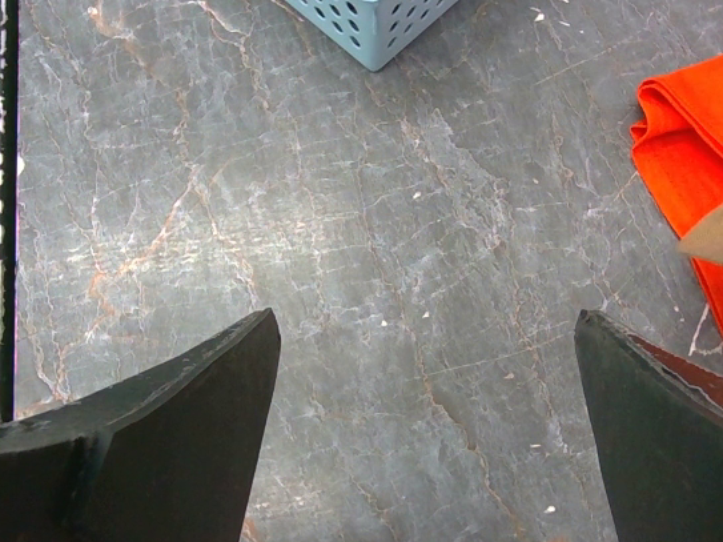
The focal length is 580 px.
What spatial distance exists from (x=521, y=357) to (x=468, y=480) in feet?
0.237

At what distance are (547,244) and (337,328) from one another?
13.4 cm

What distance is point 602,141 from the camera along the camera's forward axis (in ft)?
1.155

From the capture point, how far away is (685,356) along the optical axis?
31.7 cm

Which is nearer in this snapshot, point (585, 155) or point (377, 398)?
point (377, 398)

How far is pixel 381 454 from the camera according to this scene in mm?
307

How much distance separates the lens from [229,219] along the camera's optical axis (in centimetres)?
34.1

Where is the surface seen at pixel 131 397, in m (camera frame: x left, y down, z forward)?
(0.035, 0.019, 0.094)

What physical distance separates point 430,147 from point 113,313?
0.665ft

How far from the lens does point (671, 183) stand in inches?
13.32

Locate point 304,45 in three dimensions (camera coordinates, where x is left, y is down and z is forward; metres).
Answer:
(0.035, -0.144, 0.370)

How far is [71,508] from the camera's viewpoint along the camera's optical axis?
70mm

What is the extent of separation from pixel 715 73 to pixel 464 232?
19.8cm

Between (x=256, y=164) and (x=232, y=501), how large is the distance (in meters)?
0.257

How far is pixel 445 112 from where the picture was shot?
35.8 centimetres

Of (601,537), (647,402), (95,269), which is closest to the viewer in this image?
(647,402)

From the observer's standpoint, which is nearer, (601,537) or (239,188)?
(601,537)

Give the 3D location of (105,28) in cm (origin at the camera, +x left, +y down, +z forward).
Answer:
(15.7, -15.1, 37.4)

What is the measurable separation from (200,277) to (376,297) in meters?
0.098

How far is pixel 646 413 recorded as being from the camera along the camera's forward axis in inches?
3.79

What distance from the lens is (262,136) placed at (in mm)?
354

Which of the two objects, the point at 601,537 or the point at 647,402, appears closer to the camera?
the point at 647,402

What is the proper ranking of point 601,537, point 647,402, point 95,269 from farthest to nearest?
1. point 95,269
2. point 601,537
3. point 647,402
